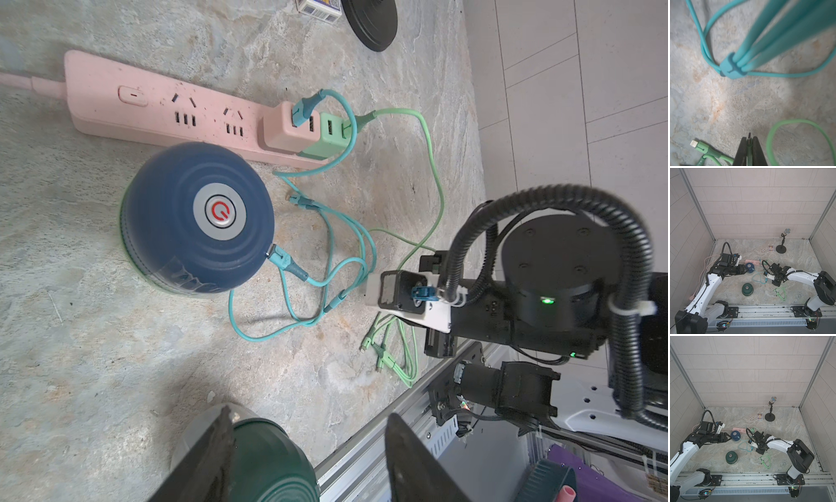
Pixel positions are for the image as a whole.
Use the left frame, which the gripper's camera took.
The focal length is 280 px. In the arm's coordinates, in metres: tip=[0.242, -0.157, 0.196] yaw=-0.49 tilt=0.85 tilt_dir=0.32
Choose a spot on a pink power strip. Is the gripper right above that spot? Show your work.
Pink power strip: at (164, 113)
Where the gripper would land: (177, 346)
Error right in the picture ≈ -0.024 m
Error up in the picture ≈ 0.171 m
Picture right, in the arm's axes = (cos(yaw), sin(yaw)) = (cos(-0.49), sin(-0.49)) = (0.882, -0.471)
Picture up, in the arm's axes = (-sin(yaw), cos(yaw)) = (0.471, 0.882)
Move = error right * picture right + error up * picture up = -0.024 * (0.882, -0.471) + 0.171 * (0.471, 0.882) = (0.059, 0.162) m
Target = tip + move = (0.242, -0.157) + (0.059, 0.162) = (0.301, 0.005) m
Length of the move = sqrt(0.059^2 + 0.162^2) = 0.172 m
Lined up (within 0.02 m)? 0.172 >= 0.02, so no
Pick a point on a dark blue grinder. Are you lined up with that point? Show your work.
Dark blue grinder: at (198, 217)
Where the gripper would land: (177, 346)
Error right in the picture ≈ -0.020 m (measured in the arm's xy plane; from this camera angle, the point appears right of the landing spot)
Error up in the picture ≈ 0.078 m
Picture right, in the arm's axes = (cos(yaw), sin(yaw)) = (cos(-0.49), sin(-0.49)) = (0.882, -0.471)
Picture up, in the arm's axes = (-sin(yaw), cos(yaw)) = (0.471, 0.882)
Move = error right * picture right + error up * picture up = -0.020 * (0.882, -0.471) + 0.078 * (0.471, 0.882) = (0.019, 0.078) m
Target = tip + move = (0.242, -0.157) + (0.019, 0.078) = (0.261, -0.079) m
Length of the move = sqrt(0.019^2 + 0.078^2) = 0.080 m
Lined up (within 0.02 m)? 0.080 >= 0.02, so no
